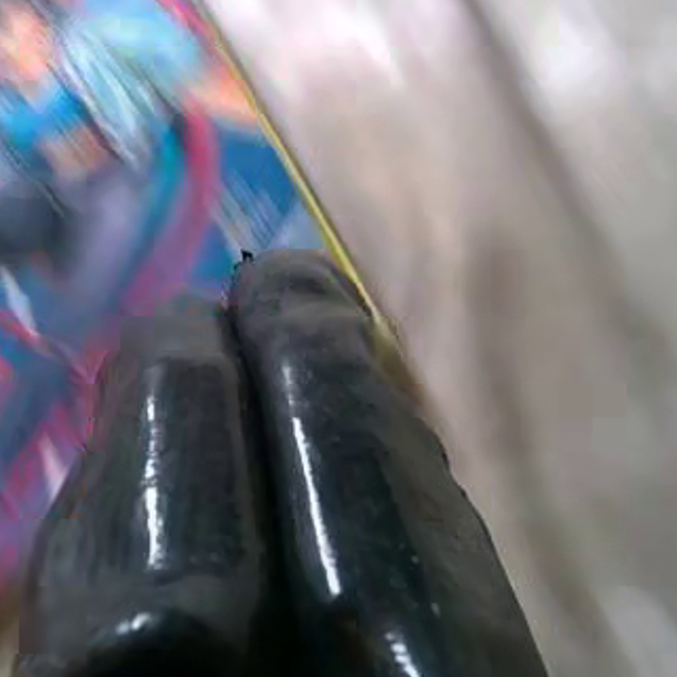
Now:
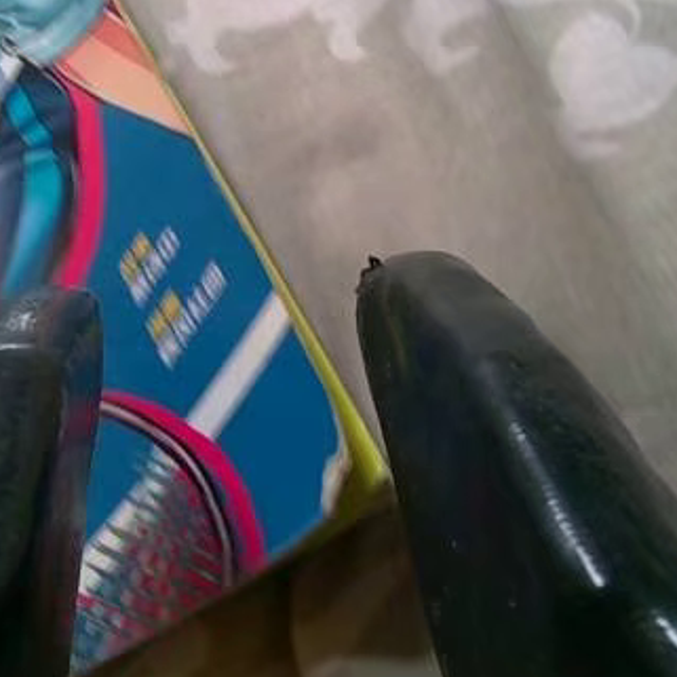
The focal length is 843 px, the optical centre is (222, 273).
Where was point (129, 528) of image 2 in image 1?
hidden
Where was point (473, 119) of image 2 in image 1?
[468, 109]
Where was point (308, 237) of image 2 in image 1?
[348, 196]
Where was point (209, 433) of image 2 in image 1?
hidden
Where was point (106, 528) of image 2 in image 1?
hidden
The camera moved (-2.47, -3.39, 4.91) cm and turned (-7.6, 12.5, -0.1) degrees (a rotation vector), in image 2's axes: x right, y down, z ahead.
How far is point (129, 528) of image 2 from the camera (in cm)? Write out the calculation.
Match in image 1: hidden, so can't triangulate
Depth by eye: about 11.2 cm
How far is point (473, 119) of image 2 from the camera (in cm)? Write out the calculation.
Match in image 1: (468, 109)
Lens distortion: small
With the camera's turn undone = (468, 109) rotated by (7.6, -12.5, 0.1) degrees = (283, -2)
Parallax in x = 283 - 473 = -190 px
Pixels from centre = 283 - 222 = 61 px
Depth = (focal length * move right - pixels from centre * move ahead) / parallax = (843 * (-2.47) - 61 * 4.91) / (-190) = (-2082.21 - 299.51) / (-190) = -2381.72 / (-190) = 12.5 cm
